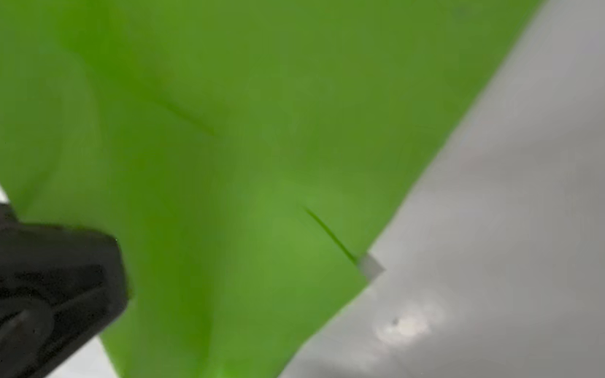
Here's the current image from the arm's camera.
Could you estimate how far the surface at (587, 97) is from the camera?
3.0 inches
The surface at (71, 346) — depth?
2.8 inches
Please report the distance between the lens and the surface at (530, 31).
3.0 inches
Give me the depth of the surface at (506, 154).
3.2 inches
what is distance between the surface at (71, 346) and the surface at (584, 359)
3.2 inches
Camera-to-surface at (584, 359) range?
3.3 inches
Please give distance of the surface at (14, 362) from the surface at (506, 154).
3.2 inches
